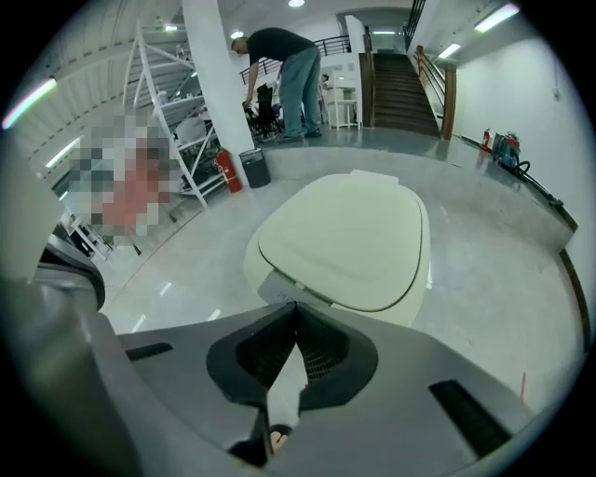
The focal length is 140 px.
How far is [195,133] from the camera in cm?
93.6

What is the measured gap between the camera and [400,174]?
792mm

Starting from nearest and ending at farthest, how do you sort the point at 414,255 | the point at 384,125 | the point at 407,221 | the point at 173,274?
the point at 414,255
the point at 407,221
the point at 173,274
the point at 384,125

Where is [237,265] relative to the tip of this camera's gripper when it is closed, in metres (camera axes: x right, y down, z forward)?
(-0.289, 0.090, 0.548)

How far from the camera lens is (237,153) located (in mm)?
1167

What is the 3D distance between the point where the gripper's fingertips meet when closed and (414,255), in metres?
0.14

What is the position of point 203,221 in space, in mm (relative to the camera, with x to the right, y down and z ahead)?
(-784, -131, 1037)

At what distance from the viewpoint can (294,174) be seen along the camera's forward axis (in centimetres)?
122.4

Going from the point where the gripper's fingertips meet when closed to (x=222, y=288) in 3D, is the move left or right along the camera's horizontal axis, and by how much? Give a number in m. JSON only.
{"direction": "left", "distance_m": 0.339}

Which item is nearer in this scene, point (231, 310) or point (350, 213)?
point (350, 213)

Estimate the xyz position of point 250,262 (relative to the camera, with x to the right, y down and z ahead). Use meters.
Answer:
(-0.055, 0.029, 0.158)

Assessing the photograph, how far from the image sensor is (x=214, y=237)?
855mm

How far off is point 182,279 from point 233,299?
1.287 feet

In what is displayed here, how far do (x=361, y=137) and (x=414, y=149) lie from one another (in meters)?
0.54

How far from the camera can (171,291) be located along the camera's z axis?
0.59m

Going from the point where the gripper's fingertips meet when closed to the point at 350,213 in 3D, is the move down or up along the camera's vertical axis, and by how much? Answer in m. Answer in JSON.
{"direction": "up", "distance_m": 0.084}

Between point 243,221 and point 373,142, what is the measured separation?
3.985ft

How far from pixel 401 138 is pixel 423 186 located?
76.8 centimetres

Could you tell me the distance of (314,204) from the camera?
8.09 inches

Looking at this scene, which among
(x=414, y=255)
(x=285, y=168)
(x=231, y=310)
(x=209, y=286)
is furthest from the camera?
(x=285, y=168)

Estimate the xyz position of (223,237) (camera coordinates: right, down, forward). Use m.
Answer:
(-0.480, 0.000, 0.838)

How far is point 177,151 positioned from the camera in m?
0.85

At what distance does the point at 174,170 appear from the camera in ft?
4.76

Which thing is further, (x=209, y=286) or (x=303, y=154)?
(x=303, y=154)

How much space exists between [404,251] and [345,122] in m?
2.63

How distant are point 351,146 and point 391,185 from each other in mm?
894
